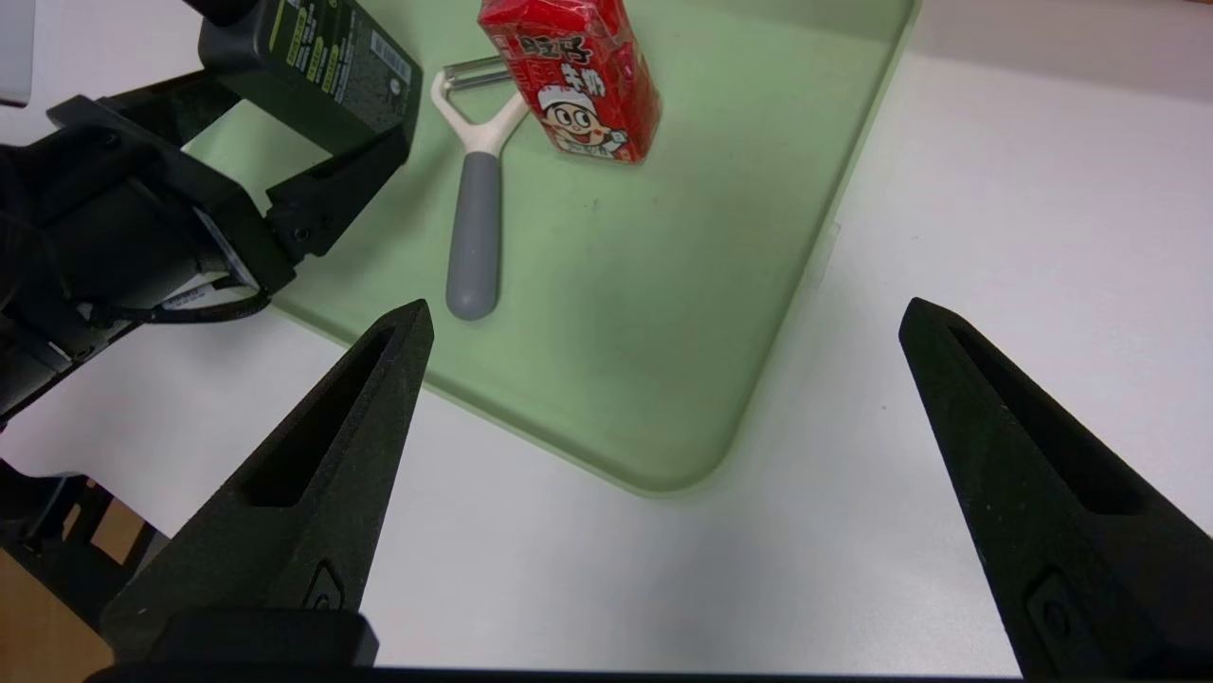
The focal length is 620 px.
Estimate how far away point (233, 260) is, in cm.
24.0
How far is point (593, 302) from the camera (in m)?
0.291
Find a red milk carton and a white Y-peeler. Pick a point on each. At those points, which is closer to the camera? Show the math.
Red milk carton: at (562, 39), depth ≈ 22.5 cm
White Y-peeler: at (474, 273), depth ≈ 29.2 cm
Comparison: 22.5 < 29.2
Closer to the camera: red milk carton
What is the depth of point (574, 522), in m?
0.274
